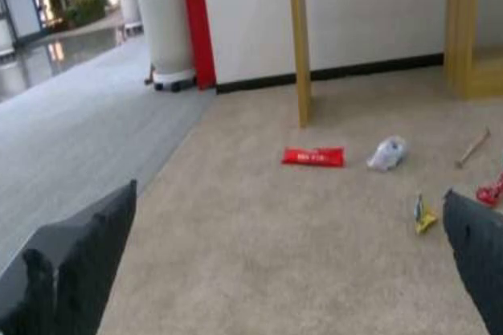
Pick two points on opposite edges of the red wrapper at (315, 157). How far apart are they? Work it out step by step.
True span ≈ 20.9 cm
Endpoints: (284, 157), (344, 157)
Apparent span = 344 − 284 = 60 px
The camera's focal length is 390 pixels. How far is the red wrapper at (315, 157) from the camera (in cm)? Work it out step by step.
Depth = focal length × true span ÷ apparent span = 390 × 20.9 ÷ 60 = 135.8 cm
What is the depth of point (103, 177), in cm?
159.8
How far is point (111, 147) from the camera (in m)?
1.88
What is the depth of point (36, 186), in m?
1.64
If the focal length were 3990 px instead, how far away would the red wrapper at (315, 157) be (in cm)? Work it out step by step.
Depth = focal length × true span ÷ apparent span = 3990 × 20.9 ÷ 60 = 1389.8 cm
